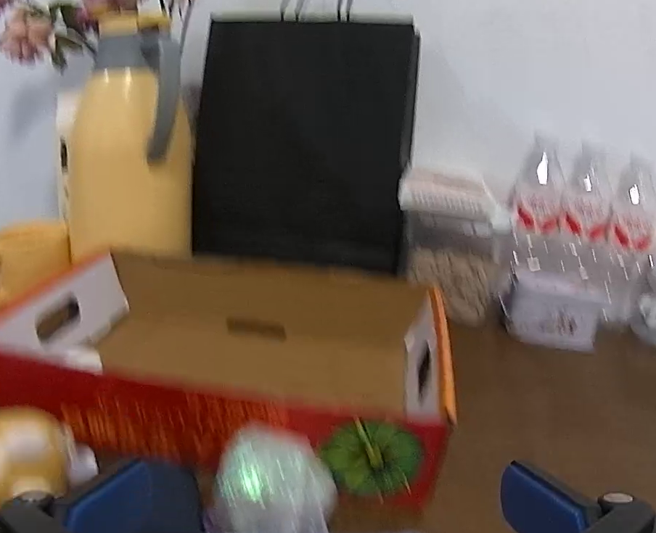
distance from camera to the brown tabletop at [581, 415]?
The distance from the camera to the brown tabletop at [581, 415] is 41.9 centimeters.

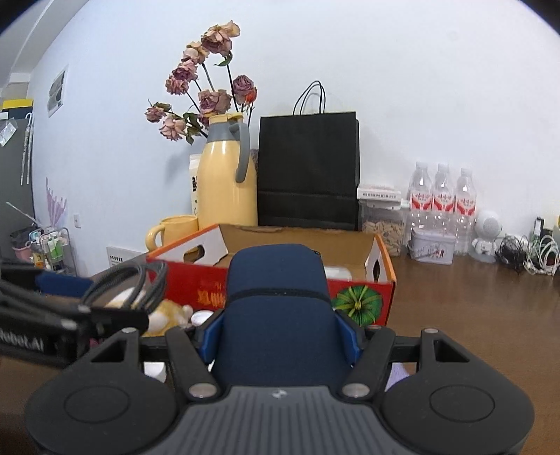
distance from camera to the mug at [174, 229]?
The distance from the camera to the mug at [174, 229] is 55.6 centimeters.

